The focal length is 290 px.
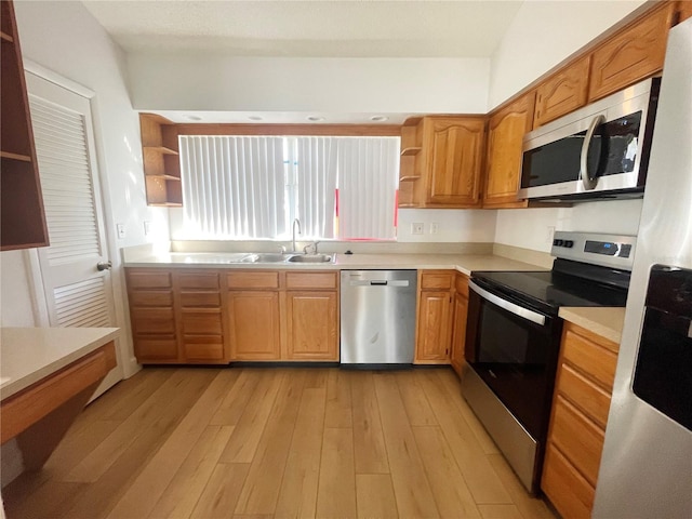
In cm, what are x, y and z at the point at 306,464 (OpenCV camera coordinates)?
(-22, 113, 159)

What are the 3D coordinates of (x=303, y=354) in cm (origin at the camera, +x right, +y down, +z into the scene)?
(-37, 83, 252)

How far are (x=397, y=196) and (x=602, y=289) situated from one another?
1804 millimetres

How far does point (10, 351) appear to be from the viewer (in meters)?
1.06

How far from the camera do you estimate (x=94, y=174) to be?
208cm

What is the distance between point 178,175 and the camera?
291 cm

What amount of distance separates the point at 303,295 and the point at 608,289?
6.53 ft

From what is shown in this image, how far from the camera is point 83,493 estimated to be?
1418 mm

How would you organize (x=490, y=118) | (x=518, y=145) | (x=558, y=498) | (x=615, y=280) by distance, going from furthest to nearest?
(x=490, y=118) > (x=518, y=145) > (x=615, y=280) > (x=558, y=498)

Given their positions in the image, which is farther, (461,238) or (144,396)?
(461,238)

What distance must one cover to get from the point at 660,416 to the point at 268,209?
290 centimetres

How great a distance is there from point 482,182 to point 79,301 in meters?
3.22

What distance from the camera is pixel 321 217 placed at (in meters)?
2.98

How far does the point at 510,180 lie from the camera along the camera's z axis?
2.10m

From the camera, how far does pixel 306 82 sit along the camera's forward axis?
2.41 m

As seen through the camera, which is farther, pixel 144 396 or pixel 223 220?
pixel 223 220

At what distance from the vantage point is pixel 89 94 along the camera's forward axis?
202 cm

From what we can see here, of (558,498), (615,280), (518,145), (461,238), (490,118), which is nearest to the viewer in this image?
(558,498)

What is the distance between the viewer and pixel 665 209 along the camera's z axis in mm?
719

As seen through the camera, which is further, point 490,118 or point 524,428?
point 490,118

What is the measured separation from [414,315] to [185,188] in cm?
258

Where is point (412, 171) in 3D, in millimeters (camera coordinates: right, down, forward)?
(656, -869, 2834)

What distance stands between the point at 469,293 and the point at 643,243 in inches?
51.7
